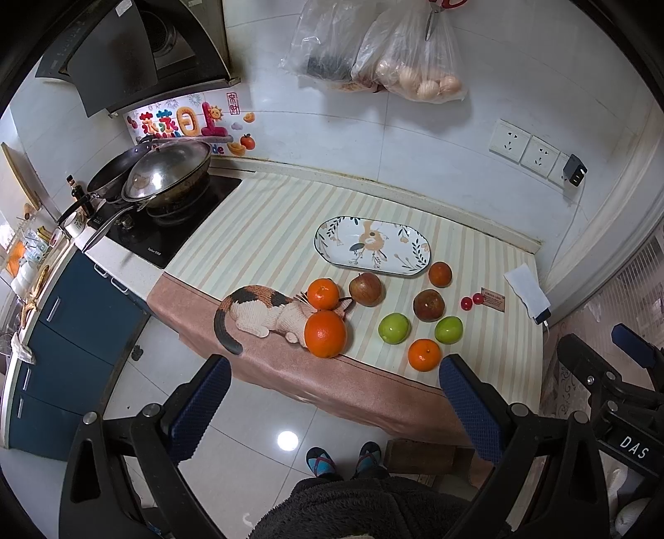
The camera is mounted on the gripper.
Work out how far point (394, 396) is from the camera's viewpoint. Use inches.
16.6 inches
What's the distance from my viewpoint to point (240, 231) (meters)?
0.644 meters
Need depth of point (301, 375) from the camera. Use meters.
0.445 meters
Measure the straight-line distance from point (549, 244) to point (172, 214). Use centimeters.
115.3 centimeters
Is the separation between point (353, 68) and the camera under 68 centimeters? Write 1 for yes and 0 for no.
1
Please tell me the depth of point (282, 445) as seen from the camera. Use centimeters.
98.8 centimeters
